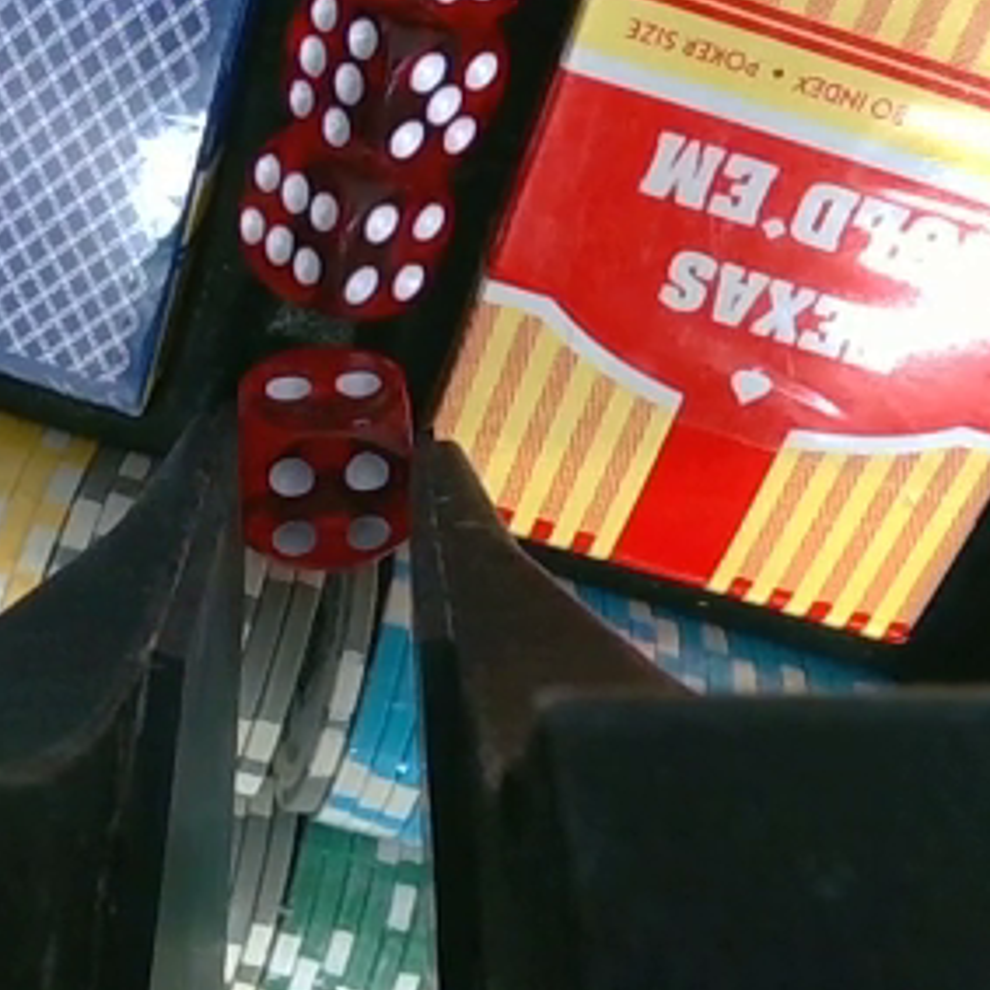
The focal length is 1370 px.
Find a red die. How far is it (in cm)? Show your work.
Pixel: (323, 418)
Edges: (325, 348), (325, 568)
Size in the image = 568 - 348 = 220 px
Real size: about 2.4 cm
Distance from the camera = focal length * real size / size in the image = 1370 * 2.4 / 220 = 14.9 cm
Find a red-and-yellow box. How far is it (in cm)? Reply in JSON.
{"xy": [900, 71], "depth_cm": 13.6}
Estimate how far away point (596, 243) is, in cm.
14.8
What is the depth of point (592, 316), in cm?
15.2
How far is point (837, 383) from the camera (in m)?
0.15
